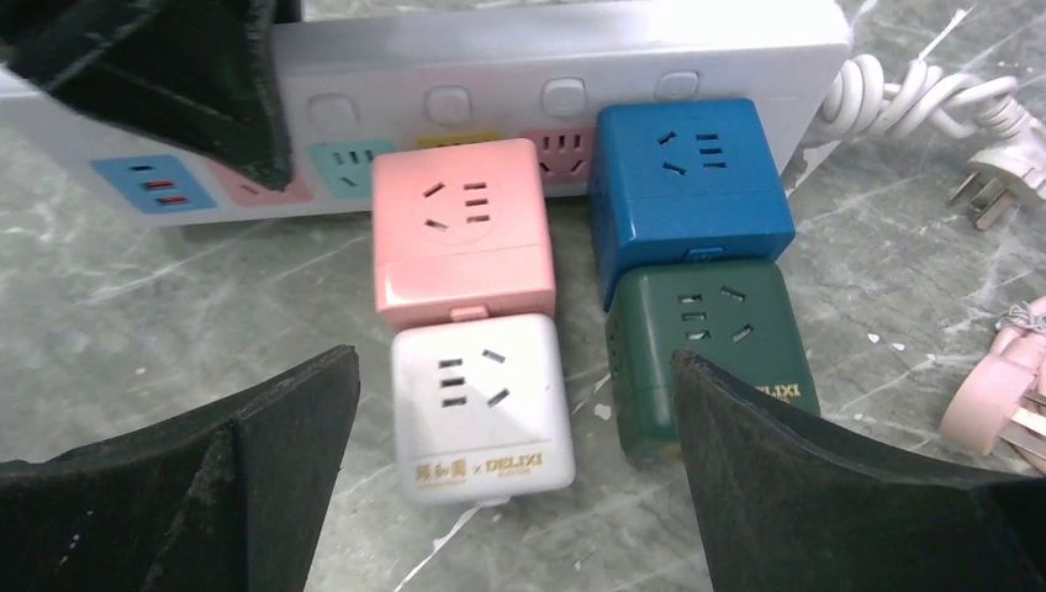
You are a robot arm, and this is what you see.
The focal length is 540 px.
Q1. Using clock directions with 12 straight ahead, is the blue cube at (687, 202) nearer 3 o'clock or 9 o'clock for someone behind the camera facing the same way?
A1. 3 o'clock

Q2. If a scanner read this picture from top to bottom, which of the plug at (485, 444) or the socket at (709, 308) would get scanned first?
A2. the socket

Q3. A bar sliding in from the left side of the image would reach which one last, the power strip or the socket?
A3. the socket

Q4. When the plug and the blue cube at (687, 202) are slid together sideways, which edge of the blue cube at (687, 202) makes contact, right or left?
A4. left

Q5. Would it be false to say the socket is to the left of the power strip from the camera's view?
A5. yes

Q6. With scissors working up from the picture's bottom, which of the socket or the blue cube at (687, 202) do they reach first?
A6. the socket

